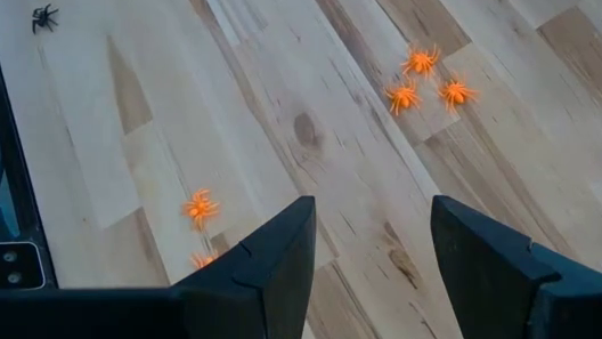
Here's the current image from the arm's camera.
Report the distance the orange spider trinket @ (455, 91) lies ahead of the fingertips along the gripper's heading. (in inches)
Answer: Close to 8 inches.
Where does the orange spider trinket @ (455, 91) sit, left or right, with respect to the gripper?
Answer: That's right.
